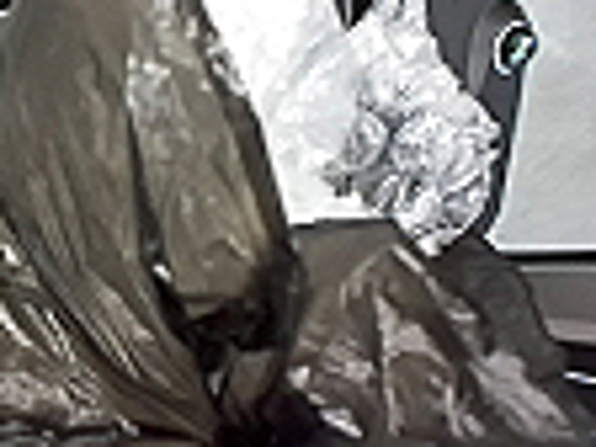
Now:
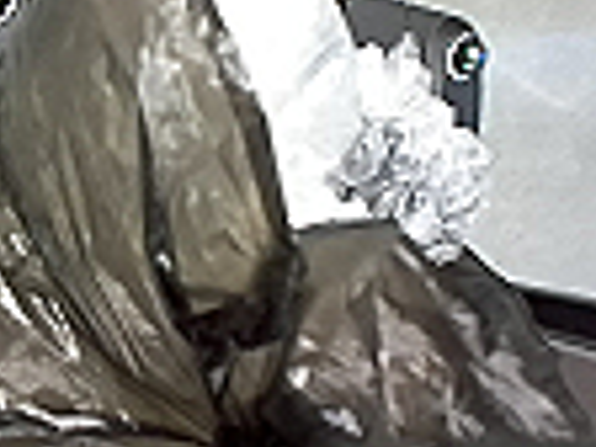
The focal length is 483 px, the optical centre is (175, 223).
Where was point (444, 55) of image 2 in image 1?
[492, 46]
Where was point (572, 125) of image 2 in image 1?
[593, 98]
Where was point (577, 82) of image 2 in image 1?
out of view
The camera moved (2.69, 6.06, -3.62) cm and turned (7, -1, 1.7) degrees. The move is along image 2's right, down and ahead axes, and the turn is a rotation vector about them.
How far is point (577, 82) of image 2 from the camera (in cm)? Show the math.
Match in image 1: out of view, so can't triangulate
Estimated depth ≈ 120.0 cm
